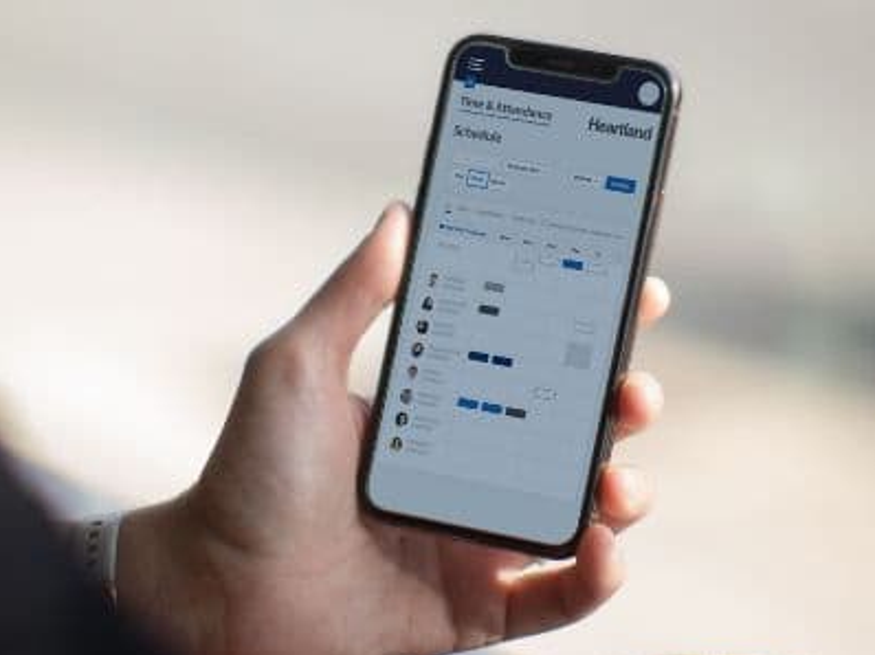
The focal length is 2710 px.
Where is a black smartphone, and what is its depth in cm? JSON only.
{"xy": [517, 291], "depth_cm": 78.3}
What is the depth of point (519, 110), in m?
0.792
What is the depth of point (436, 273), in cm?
79.0
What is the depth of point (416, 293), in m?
0.793
